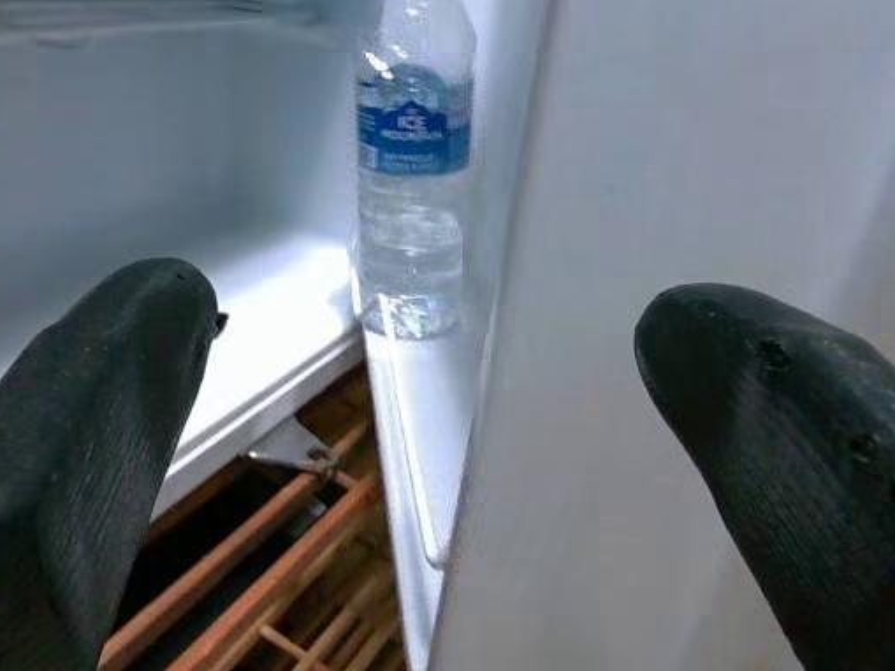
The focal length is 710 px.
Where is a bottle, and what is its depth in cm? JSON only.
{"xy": [415, 64], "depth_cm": 33.0}
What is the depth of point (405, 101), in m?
0.340
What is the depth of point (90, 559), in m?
0.067
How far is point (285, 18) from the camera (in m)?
0.499
